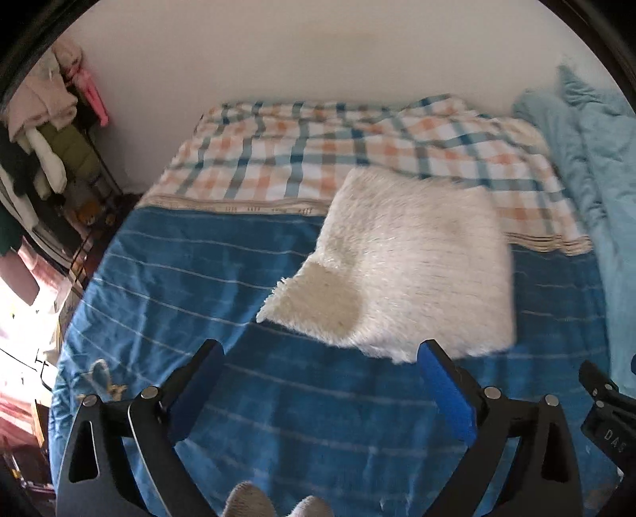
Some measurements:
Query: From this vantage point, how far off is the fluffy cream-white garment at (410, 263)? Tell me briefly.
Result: That's 9.3 inches.
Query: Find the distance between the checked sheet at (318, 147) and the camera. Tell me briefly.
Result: Maybe 18.5 inches.
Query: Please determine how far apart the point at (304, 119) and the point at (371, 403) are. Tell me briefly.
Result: About 24.7 inches.
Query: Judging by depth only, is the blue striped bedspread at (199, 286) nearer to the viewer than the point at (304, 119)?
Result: yep
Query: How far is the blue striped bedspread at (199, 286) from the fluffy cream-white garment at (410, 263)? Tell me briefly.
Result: My estimate is 11.1 inches.
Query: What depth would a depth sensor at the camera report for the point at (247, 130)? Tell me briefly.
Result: Roughly 21.0 inches from the viewpoint.
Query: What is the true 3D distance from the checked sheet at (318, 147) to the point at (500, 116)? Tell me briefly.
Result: About 23.9 inches apart.
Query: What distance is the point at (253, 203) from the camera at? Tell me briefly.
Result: Roughly 16.0 inches.
